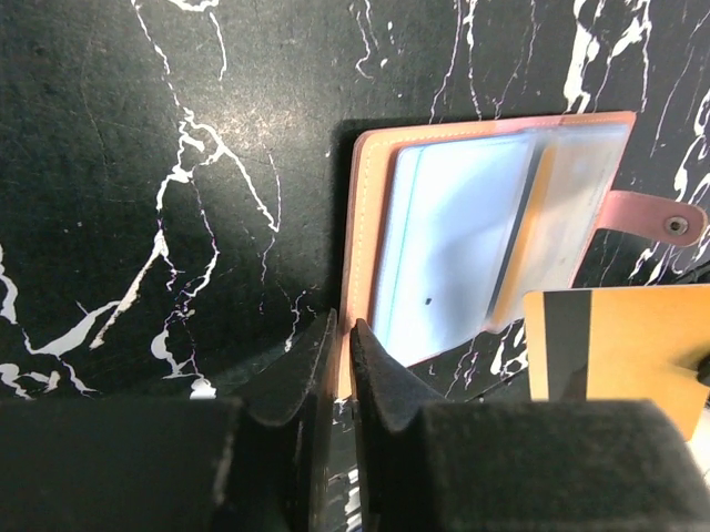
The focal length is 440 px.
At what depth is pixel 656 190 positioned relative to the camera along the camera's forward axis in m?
0.262

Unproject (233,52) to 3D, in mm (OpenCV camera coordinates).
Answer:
(-26, -50, 99)

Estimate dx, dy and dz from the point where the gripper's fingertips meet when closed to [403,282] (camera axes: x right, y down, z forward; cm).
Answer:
(2.2, -1.4, 0.6)

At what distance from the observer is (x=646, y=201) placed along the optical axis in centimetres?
22.2

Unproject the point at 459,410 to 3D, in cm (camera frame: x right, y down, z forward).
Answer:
(0.9, 1.1, 3.3)

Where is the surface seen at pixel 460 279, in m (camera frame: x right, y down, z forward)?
(0.046, 0.004, 0.176)

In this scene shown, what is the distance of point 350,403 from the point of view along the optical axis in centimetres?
19.1

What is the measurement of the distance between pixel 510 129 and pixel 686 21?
0.382 ft

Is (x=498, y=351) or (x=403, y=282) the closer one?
(x=403, y=282)

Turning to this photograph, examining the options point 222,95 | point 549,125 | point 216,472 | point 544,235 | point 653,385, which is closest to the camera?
point 216,472

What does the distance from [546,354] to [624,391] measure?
2.6 centimetres

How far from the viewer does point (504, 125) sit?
0.503 feet

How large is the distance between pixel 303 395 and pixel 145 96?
7.2 centimetres

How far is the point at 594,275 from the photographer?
0.886ft

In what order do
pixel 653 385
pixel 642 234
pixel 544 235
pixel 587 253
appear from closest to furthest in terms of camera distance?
1. pixel 653 385
2. pixel 544 235
3. pixel 642 234
4. pixel 587 253

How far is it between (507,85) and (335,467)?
180 millimetres

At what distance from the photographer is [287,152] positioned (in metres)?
0.118

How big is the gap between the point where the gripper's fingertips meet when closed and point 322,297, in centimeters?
1.1

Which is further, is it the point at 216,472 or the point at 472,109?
the point at 472,109

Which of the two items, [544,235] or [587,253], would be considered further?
[587,253]

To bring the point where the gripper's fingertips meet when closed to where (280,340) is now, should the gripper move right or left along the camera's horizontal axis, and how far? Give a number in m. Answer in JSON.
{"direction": "left", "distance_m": 0.021}

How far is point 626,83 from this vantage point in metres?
0.190

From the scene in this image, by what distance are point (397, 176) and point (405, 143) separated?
0.010 metres

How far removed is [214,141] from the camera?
0.106 m

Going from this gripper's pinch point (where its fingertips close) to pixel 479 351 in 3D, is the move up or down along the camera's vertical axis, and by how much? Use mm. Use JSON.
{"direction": "down", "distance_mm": 26}

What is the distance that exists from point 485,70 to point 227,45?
0.087m

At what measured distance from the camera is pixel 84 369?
11.6 cm
